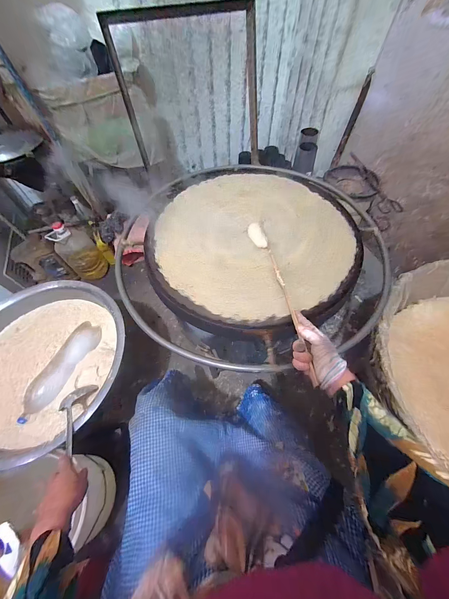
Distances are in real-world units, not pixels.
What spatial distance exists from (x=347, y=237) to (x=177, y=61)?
3.880 ft

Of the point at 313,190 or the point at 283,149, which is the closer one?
the point at 313,190

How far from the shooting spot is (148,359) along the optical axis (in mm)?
1071

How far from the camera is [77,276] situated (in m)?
1.276

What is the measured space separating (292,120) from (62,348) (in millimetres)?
1674

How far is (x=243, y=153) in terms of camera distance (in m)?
1.584

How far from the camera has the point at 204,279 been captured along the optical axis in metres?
0.635

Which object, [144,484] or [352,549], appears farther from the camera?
[144,484]

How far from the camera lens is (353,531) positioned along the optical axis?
0.367m

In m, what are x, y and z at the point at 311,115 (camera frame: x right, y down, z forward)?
(0.464, -0.982, 1.240)

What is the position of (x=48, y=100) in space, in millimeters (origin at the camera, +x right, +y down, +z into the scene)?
(-621, -701, 822)

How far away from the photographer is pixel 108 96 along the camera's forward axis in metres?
0.895

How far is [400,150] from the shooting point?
1064mm

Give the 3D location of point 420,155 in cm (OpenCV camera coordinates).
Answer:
(83.2, -61.2, 98.9)

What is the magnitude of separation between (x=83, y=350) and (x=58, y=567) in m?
0.556

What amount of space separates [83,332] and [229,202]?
2.183 ft

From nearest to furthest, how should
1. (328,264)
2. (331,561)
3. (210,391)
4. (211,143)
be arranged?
(331,561), (328,264), (210,391), (211,143)

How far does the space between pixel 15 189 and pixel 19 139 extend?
0.383 m

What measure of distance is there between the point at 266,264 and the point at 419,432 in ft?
1.636

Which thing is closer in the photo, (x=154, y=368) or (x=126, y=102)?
(x=126, y=102)

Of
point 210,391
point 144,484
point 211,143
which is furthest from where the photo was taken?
point 211,143

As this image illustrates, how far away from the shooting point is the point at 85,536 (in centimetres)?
56.7

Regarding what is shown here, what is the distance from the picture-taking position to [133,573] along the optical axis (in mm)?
368
